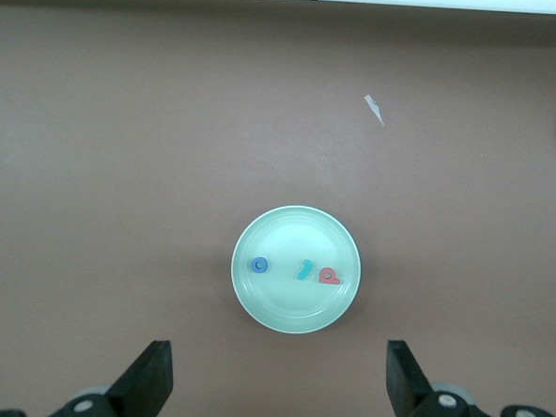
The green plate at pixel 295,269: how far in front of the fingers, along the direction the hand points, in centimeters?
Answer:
Around 40.7 cm forward.
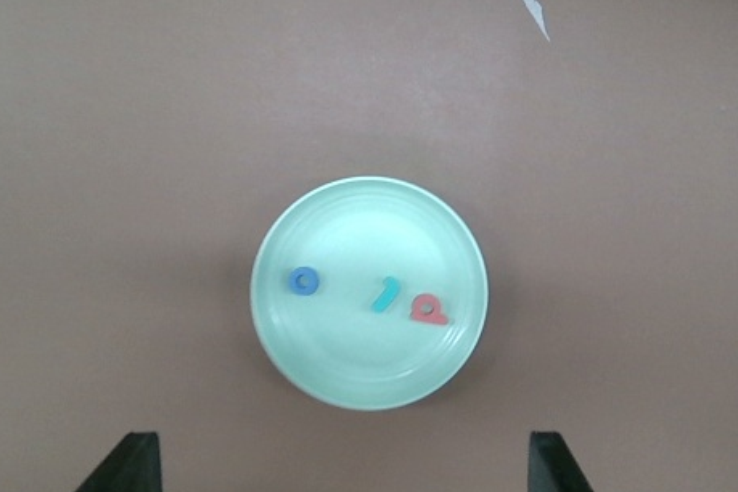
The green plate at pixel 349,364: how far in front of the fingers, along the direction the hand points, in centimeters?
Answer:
Around 37.1 cm forward.
